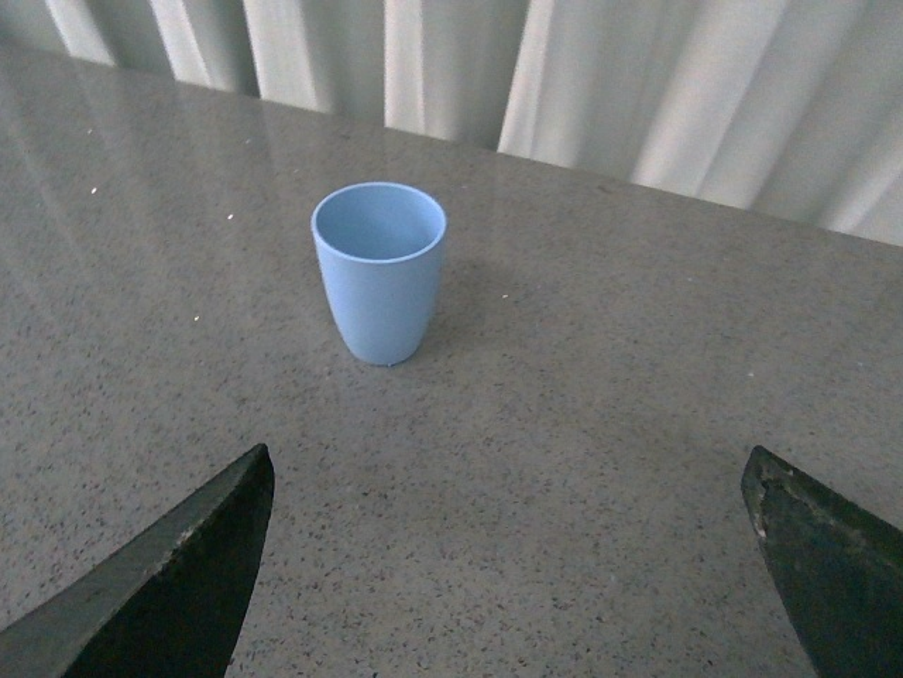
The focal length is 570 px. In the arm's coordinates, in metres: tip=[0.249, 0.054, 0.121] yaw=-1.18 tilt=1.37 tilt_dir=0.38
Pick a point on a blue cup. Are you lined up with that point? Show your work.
Blue cup: at (377, 232)
Where the gripper would land, going straight down: below the picture
Offset right in the picture ~ -0.050 m
Offset up in the picture ~ 0.269 m
Picture right, in the arm's axes = (cos(yaw), sin(yaw)) = (cos(-1.18), sin(-1.18)) = (0.381, -0.925)
Picture up, in the arm's axes = (-sin(yaw), cos(yaw)) = (0.925, 0.381)
Move = offset right * picture right + offset up * picture up = -0.050 * (0.381, -0.925) + 0.269 * (0.925, 0.381) = (0.230, 0.149) m
New position = tip + move = (0.249, 0.054) + (0.230, 0.149) = (0.479, 0.203) m
Distance to move = sqrt(0.230**2 + 0.149**2) = 0.274 m
Lined up (within 0.02 m)? 0.274 >= 0.02, so no
